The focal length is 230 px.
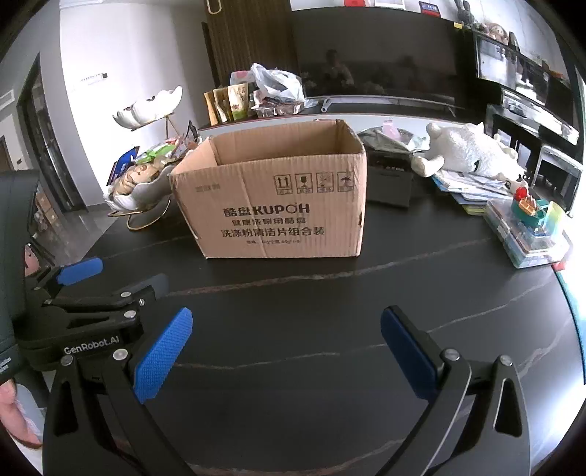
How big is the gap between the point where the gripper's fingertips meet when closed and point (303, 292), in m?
0.149

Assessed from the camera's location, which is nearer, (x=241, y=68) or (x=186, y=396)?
(x=186, y=396)

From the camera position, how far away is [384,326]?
10.3 centimetres

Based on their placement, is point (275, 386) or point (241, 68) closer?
point (275, 386)

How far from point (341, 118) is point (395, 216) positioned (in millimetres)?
1087

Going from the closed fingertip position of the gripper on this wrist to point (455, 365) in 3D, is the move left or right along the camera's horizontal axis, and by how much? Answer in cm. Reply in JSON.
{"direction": "right", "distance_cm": 6.0}

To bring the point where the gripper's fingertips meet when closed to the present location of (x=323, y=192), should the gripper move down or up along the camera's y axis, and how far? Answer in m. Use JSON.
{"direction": "up", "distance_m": 0.086}

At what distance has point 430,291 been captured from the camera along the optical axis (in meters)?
0.237

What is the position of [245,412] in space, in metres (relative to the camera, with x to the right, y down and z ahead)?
(-0.041, 0.171, 0.170)

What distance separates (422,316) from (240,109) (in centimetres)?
159.6

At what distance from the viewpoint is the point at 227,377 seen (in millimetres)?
201

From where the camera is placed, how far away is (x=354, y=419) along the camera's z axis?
0.498 ft

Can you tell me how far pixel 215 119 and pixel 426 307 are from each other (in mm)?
1685

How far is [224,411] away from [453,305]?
0.943ft

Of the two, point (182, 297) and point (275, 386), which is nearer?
point (275, 386)

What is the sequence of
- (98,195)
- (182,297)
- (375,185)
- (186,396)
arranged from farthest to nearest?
(98,195) → (375,185) → (182,297) → (186,396)

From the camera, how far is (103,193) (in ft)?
5.174

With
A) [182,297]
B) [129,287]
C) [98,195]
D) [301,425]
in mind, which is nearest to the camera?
[129,287]

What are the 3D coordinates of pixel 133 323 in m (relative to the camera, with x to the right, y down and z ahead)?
(-0.077, 0.042, 0.088)

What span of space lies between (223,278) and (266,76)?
149.1 centimetres

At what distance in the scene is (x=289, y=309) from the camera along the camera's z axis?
258 millimetres

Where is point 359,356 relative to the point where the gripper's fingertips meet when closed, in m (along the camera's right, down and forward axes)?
(0.073, 0.084, 0.071)

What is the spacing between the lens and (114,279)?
340mm

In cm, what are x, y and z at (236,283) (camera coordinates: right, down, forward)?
(-7.1, 6.1, 30.0)

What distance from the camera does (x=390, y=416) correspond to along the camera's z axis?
0.144 m

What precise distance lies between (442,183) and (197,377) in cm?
51.4

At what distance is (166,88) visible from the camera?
2103 millimetres
